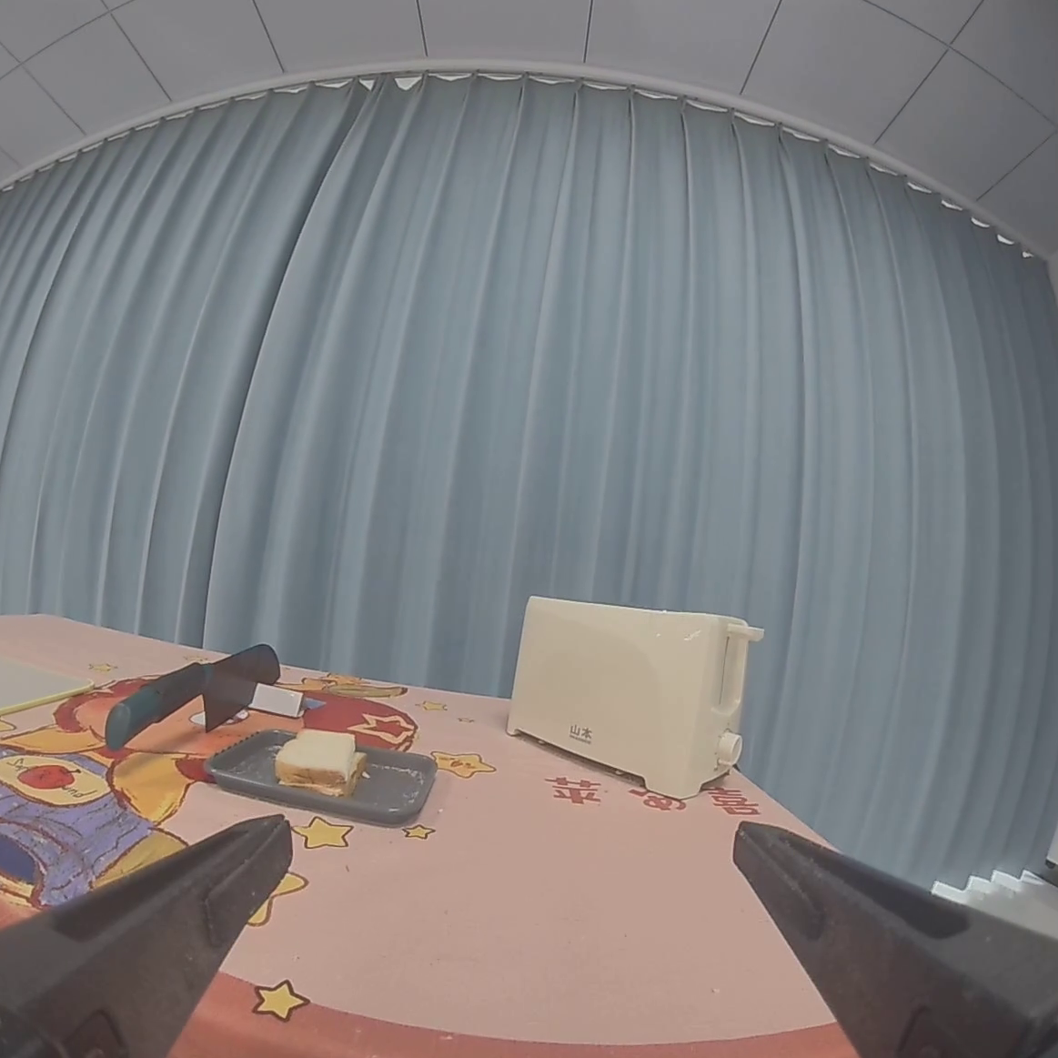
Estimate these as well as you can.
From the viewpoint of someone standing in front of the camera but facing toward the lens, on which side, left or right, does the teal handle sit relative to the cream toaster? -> right
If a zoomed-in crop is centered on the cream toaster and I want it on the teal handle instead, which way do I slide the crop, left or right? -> left
